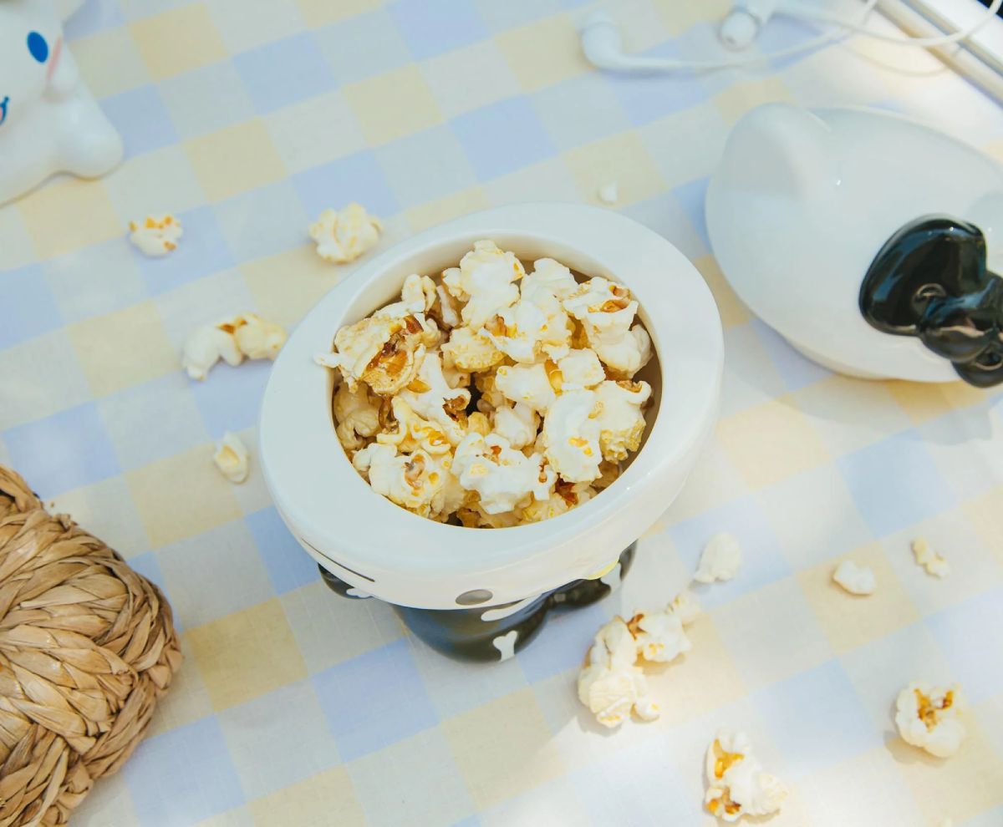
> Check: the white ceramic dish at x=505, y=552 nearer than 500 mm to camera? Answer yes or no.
yes
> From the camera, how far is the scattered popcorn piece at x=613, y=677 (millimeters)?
504 mm
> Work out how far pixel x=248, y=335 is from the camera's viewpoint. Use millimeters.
545 mm
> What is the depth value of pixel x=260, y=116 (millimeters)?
596 mm
